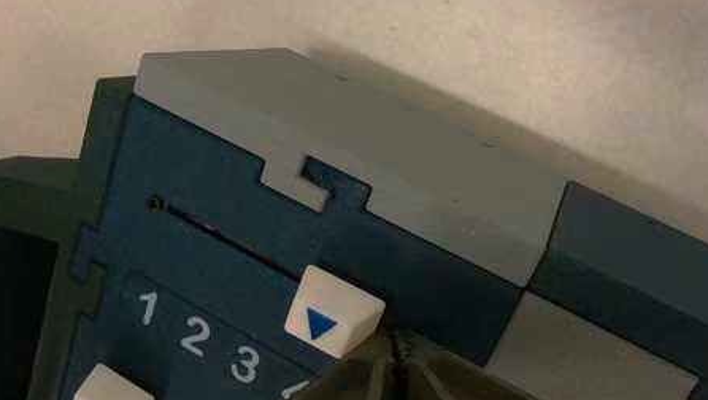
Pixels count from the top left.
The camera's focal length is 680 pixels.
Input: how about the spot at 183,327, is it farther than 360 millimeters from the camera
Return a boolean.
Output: false
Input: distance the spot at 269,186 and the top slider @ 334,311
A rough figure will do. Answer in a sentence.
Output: The vector from the spot at 269,186 to the top slider @ 334,311 has a length of 3 centimeters.
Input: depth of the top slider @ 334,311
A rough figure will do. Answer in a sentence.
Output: The top slider @ 334,311 has a depth from the camera of 14 centimeters.
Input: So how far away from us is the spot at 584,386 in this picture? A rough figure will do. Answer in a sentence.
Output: From the lens, the spot at 584,386 is about 14 centimeters away.
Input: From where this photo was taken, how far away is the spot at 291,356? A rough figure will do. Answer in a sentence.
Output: The camera sees the spot at 291,356 at a depth of 16 centimeters.
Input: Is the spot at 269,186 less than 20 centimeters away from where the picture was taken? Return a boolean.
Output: true
